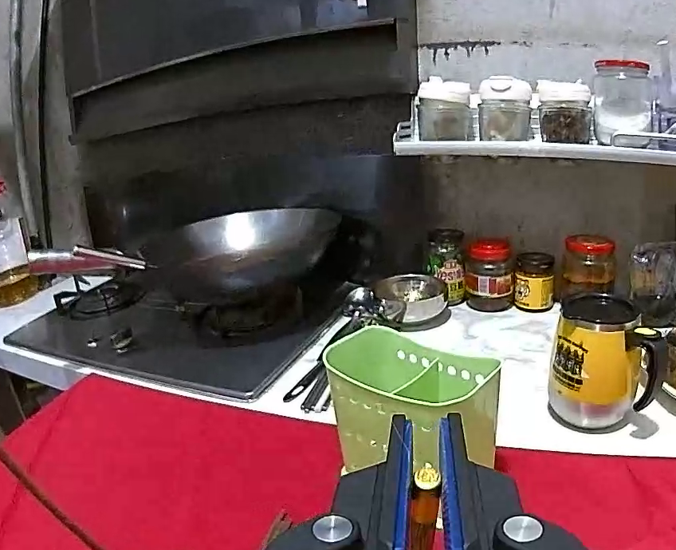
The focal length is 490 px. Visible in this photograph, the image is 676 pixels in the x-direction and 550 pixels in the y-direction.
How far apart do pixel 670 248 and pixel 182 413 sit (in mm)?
759

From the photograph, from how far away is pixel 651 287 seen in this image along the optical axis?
0.668m

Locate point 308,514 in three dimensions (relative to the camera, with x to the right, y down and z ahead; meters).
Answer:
(-0.032, 0.213, 0.406)

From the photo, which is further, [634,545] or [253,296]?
[253,296]

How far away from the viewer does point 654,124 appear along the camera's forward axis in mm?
579

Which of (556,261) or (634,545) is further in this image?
(556,261)

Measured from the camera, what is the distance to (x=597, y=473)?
15.49 inches

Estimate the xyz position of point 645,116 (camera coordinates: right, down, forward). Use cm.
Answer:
(43.1, -24.1, 58.1)

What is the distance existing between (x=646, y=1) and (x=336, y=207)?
26.54 inches

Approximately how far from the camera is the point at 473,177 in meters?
0.815

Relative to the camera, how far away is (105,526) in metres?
0.399

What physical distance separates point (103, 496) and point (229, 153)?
28.63 inches

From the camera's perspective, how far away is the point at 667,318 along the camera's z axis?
657 millimetres

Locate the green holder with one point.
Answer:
(410, 397)

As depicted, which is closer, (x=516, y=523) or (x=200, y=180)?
(x=516, y=523)

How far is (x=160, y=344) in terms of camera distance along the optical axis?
0.779 meters

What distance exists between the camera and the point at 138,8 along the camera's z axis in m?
0.908

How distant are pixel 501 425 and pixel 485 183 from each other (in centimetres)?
45.3
